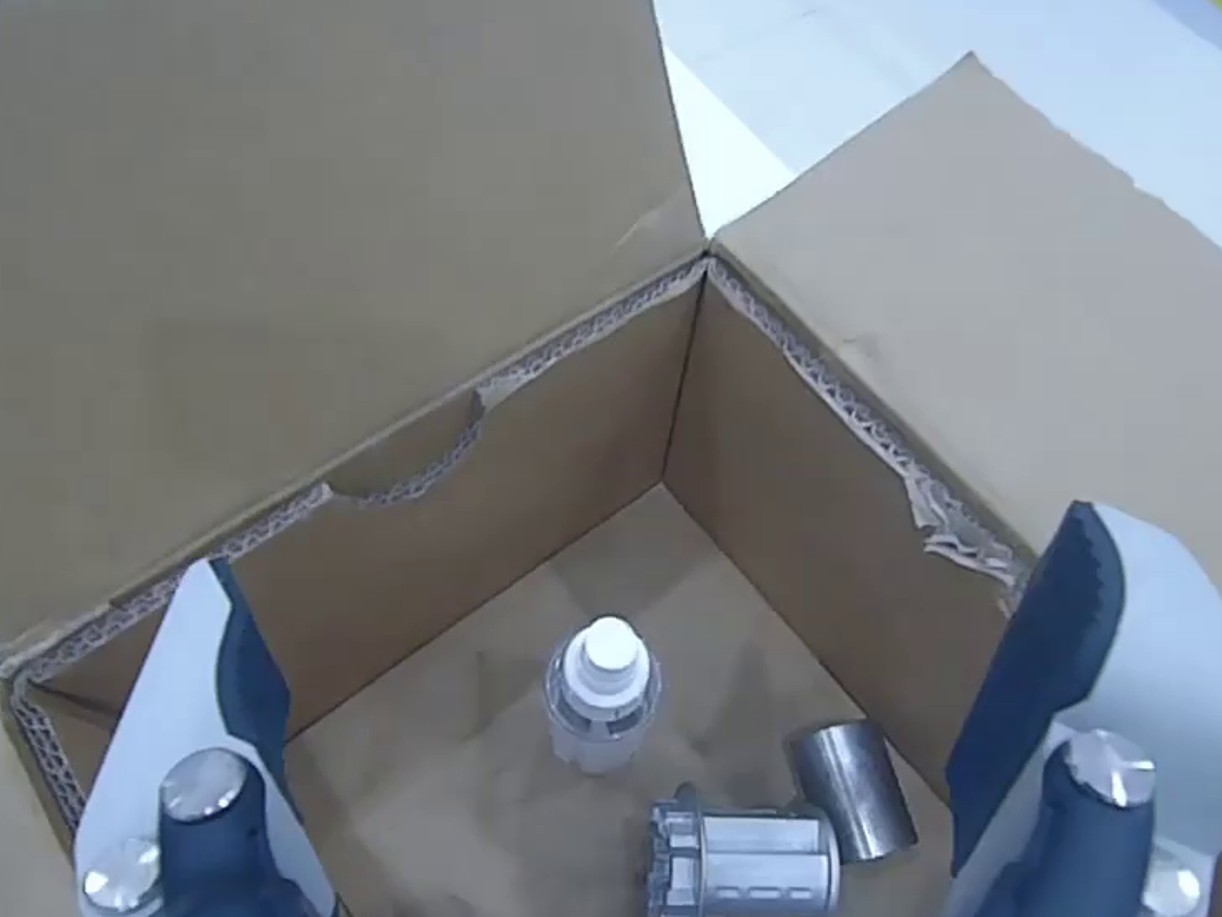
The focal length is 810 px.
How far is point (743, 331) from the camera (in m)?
0.270
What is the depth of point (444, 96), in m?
0.197
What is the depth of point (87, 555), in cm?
19.4
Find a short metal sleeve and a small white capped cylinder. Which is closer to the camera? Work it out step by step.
Short metal sleeve: at (855, 784), depth ≈ 31.4 cm
Small white capped cylinder: at (600, 702), depth ≈ 24.4 cm
Comparison: 24.4 < 31.4
Closer: small white capped cylinder
